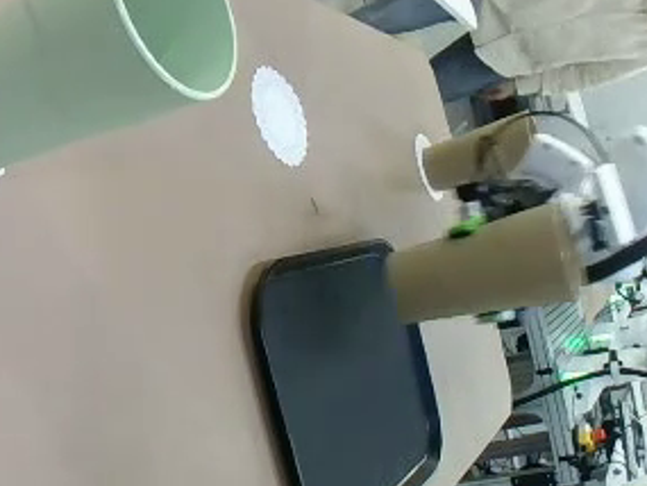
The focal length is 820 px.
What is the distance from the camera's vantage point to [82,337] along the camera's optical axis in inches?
18.08

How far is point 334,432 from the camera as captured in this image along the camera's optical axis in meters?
0.701

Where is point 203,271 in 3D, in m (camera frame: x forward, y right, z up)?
(0.587, -0.086, -0.020)

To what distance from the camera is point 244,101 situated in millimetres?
708

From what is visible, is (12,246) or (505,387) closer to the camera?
(12,246)

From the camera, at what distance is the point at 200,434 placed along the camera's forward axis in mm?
539

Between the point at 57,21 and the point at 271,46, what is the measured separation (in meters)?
0.486

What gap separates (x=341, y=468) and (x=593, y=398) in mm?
2394

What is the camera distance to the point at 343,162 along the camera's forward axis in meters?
0.874

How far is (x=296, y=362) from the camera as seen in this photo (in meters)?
0.671

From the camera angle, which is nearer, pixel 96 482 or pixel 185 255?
pixel 96 482

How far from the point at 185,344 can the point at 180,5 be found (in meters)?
0.252

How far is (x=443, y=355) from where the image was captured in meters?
1.025

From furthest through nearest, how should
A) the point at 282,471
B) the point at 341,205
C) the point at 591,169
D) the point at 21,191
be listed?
the point at 341,205 > the point at 591,169 > the point at 282,471 > the point at 21,191

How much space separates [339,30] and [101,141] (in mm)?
508

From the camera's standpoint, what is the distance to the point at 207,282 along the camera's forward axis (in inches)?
23.28

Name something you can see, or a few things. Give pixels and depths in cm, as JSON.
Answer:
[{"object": "bare coaster", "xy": [282, 114], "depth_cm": 76.6}, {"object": "tray", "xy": [348, 396], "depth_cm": 74.2}]

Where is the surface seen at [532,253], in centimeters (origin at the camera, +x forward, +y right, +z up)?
(67.7, 17.5, -0.7)
